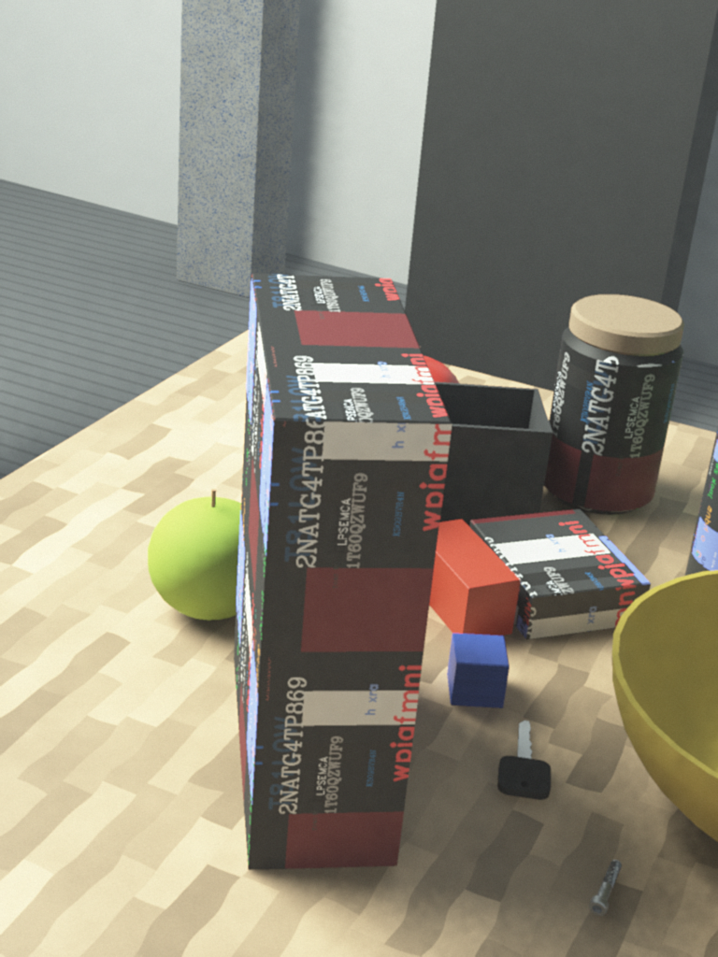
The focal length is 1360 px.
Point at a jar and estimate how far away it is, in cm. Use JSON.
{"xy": [612, 403], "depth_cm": 83.9}
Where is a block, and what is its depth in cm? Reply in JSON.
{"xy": [478, 670], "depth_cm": 67.6}
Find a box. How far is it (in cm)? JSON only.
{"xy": [333, 567], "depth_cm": 50.8}
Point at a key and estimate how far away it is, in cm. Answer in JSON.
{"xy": [524, 771], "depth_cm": 64.0}
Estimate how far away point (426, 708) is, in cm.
68.3
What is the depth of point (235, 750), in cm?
64.2
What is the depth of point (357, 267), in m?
3.604
